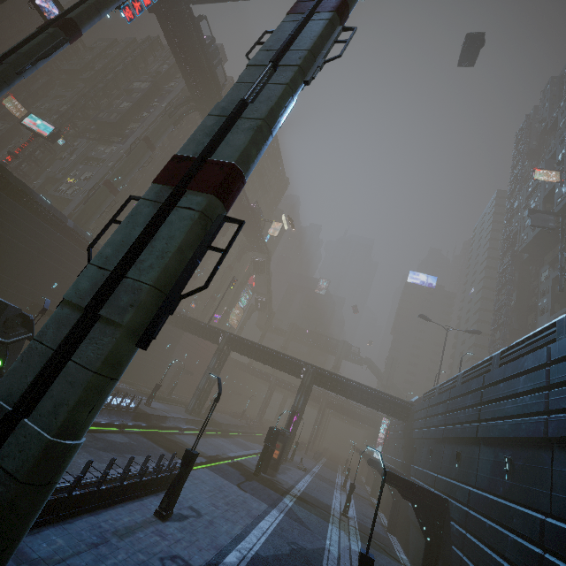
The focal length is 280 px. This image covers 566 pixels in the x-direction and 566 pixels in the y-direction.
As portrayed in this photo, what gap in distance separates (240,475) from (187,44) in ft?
163

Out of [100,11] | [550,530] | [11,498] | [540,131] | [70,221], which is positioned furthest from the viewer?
[540,131]

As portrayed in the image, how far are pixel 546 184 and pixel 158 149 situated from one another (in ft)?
211

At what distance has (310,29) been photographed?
9758 mm

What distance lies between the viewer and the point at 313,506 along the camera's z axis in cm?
2270

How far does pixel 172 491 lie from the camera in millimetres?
11523

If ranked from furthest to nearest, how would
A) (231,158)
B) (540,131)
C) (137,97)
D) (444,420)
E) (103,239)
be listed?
(540,131)
(137,97)
(103,239)
(444,420)
(231,158)

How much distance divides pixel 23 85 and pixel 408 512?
9533 centimetres

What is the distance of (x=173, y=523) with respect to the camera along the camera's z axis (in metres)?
11.4

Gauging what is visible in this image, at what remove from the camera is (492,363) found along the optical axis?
16969mm

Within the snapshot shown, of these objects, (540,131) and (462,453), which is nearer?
(462,453)

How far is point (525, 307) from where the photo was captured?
1762 inches

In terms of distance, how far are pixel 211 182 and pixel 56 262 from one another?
107 ft

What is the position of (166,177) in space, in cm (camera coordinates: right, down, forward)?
(-299, -271, 727)

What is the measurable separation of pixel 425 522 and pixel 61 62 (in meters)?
104

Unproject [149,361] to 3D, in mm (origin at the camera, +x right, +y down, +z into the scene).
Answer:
(-22444, 13111, 47406)

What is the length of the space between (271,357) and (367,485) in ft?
108

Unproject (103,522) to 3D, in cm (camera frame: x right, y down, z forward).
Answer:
(-603, 806, 953)

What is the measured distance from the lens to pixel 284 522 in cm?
1670

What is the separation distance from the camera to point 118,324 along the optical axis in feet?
18.0

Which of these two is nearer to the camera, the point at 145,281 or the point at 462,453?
the point at 145,281

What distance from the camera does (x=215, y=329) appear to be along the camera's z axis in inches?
1699
